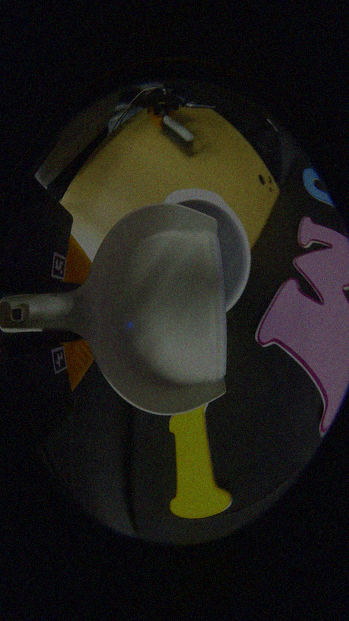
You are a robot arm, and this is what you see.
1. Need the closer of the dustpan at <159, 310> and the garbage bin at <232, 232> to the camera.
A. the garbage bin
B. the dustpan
B
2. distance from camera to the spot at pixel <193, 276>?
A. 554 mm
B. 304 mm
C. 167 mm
C
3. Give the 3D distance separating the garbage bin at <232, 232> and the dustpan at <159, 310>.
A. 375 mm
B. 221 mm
B
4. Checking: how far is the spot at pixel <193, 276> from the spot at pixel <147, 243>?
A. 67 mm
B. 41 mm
A
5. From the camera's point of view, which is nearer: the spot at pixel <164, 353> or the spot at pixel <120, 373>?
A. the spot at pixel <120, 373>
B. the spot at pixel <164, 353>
A
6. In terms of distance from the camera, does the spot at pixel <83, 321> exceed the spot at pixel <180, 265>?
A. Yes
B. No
B
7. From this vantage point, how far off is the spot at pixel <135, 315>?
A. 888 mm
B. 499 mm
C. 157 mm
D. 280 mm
C
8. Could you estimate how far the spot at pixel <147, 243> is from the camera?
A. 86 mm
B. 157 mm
B
